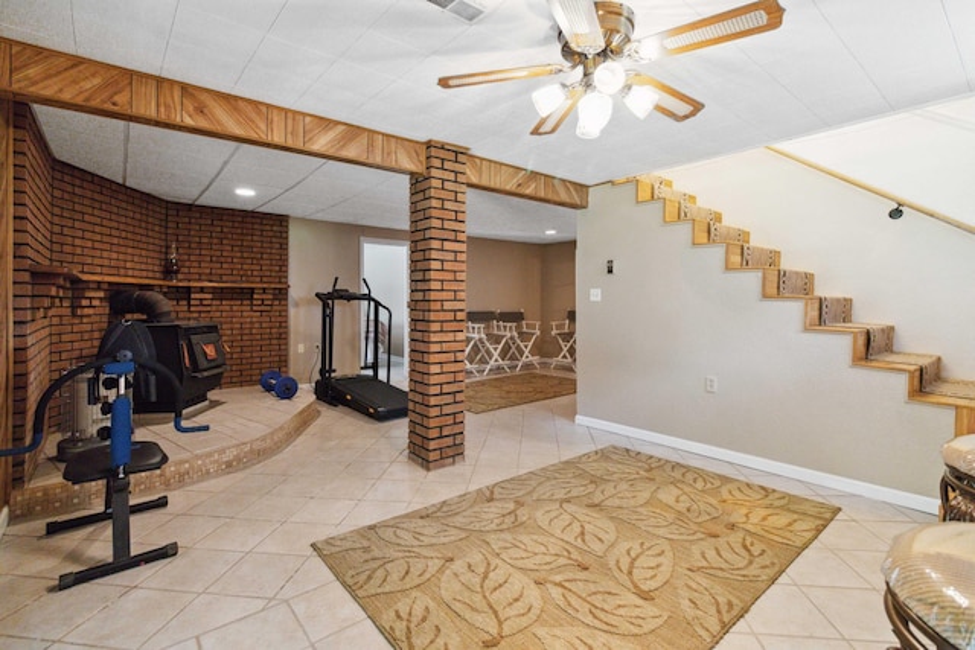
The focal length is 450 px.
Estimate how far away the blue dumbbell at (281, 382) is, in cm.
425.8
